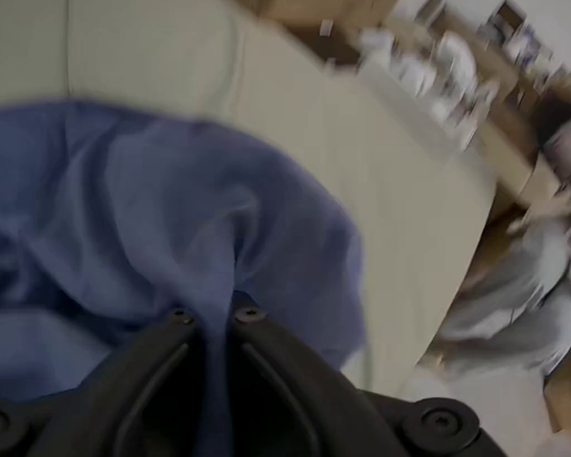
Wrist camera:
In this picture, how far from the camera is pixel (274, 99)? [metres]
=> 0.408 m
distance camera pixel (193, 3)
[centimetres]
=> 45.1 cm
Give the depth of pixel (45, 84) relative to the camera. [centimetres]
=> 23.4 cm
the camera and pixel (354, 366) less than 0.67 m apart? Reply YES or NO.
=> YES
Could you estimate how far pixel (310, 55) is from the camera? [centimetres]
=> 54.6 cm
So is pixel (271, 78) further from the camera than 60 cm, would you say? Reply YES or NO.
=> NO
